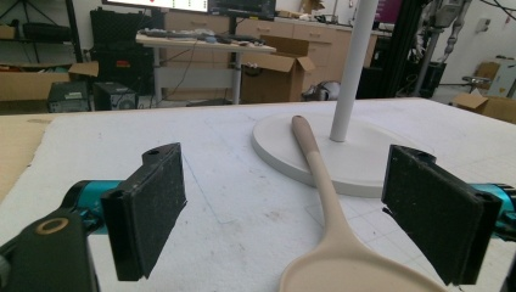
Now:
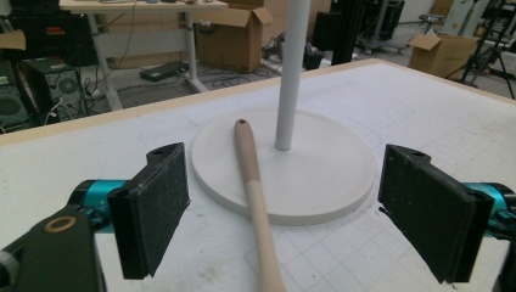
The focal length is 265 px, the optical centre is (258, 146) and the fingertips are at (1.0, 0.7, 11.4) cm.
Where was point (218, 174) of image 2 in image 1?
[279, 150]
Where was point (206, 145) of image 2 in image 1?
[266, 130]
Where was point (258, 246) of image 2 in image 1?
[323, 200]
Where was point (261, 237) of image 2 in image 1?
[327, 192]
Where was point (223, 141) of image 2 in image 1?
[281, 129]
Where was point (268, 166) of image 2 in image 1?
[324, 150]
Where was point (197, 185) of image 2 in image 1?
[257, 157]
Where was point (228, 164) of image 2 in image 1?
[287, 144]
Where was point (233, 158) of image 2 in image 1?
[291, 141]
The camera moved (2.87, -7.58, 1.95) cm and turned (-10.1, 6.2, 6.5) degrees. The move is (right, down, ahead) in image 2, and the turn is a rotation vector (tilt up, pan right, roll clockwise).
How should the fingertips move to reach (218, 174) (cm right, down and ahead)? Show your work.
Match in image 1: (279, 150)
Lens distortion: small
Without the rotation = (279, 150) rotated by (10.1, -6.2, -6.5) degrees = (248, 102)
Parallax in y = 102 − 174 = -72 px
Pixels from centre = 102 − 146 = -44 px
Depth = (focal length × move down − pixels from centre × move ahead) / parallax = (265 × (-7.58) − (-44) × 1.95) / (-72) = (-2008.7 − (-85.8)) / (-72) = -1922.9 / (-72) = 26.7 cm
Right of the camera = (x − centre x) × depth / focal length = (218 − 258) × 26.7 / 265 = -4.0 cm
Down from the camera = (y − centre y) × depth / focal length = (174 − 146) × 26.7 / 265 = 2.8 cm
From the fingertips = (right, down, depth) − fingertips = (-4.0, 2.8, 26.7) − (1.0, 0.7, 11.4) = (-5.0, 2.1, 15.3) cm
Would closing now pinch that exact spot? no
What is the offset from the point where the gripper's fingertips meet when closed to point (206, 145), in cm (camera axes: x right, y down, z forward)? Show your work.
Match in image 1: (266, 130)
Lens distortion: small
Without the rotation = (266, 130) rotated by (10.1, -6.2, -6.5) degrees = (232, 83)
Parallax in y = 83 − 145 = -62 px
Pixels from centre = 83 − 146 = -63 px
Depth = (focal length × move down − pixels from centre × move ahead) / parallax = (265 × (-7.58) − (-63) × 1.95) / (-62) = (-2008.7 − (-122.85)) / (-62) = -1885.85 / (-62) = 30.4 cm
Right of the camera = (x − centre x) × depth / focal length = (206 − 258) × 30.4 / 265 = -6.0 cm
Down from the camera = (y − centre y) × depth / focal length = (145 − 146) × 30.4 / 265 = -0.1 cm
From the fingertips = (right, down, depth) − fingertips = (-6.0, -0.1, 30.4) − (1.0, 0.7, 11.4) = (-7.0, -0.8, 19.0) cm
Would closing now pinch that exact spot? no
